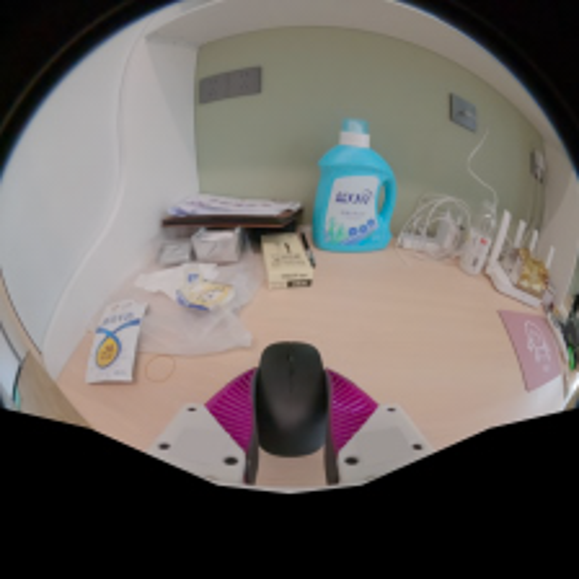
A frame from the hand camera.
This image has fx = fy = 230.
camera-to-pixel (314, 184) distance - 50.7 centimeters
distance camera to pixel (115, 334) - 25.0 centimeters
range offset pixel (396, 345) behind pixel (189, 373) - 3.6 centimeters
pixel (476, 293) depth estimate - 35.8 centimeters
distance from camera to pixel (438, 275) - 40.6 centimeters
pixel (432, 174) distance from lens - 41.7 centimeters
